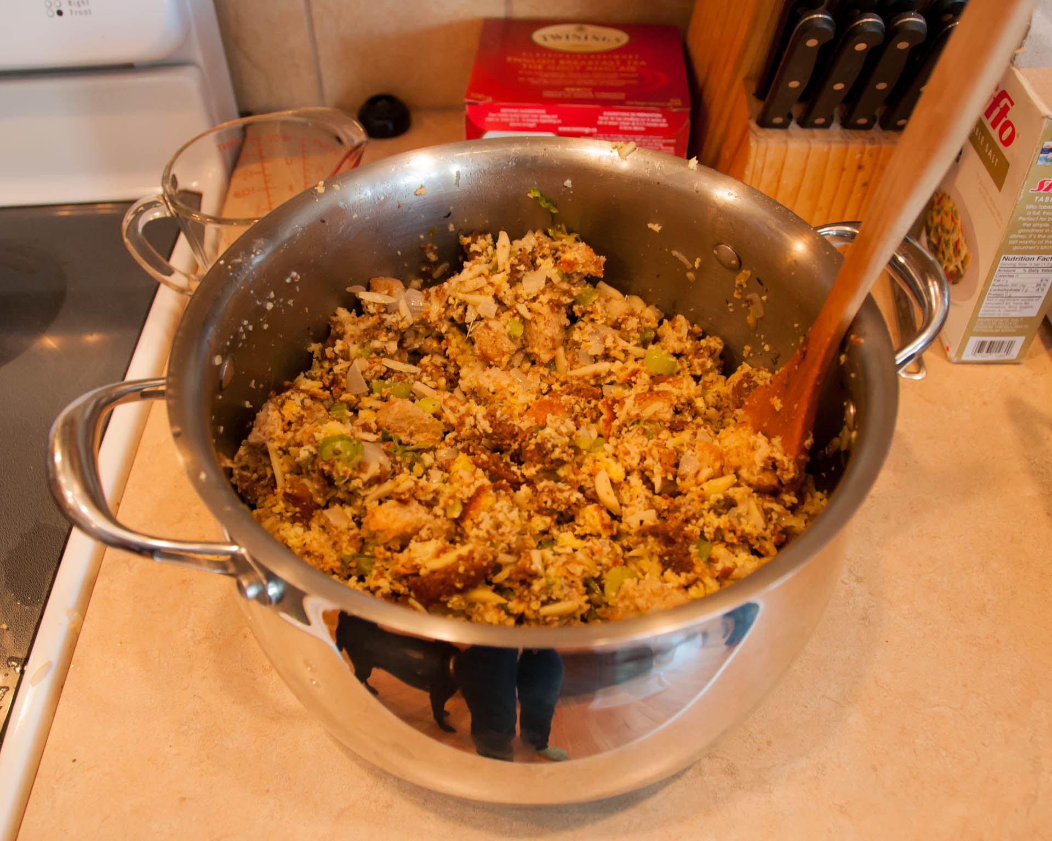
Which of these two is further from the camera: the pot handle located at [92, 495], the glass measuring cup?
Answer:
the glass measuring cup
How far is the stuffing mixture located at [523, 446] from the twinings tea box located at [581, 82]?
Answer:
11.1in
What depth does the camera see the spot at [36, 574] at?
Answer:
16.7in
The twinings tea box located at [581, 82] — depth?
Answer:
22.7in
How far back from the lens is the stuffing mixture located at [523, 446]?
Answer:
16.1in
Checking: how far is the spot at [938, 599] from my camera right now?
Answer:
17.0in
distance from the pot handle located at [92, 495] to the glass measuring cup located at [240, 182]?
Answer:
14.2in
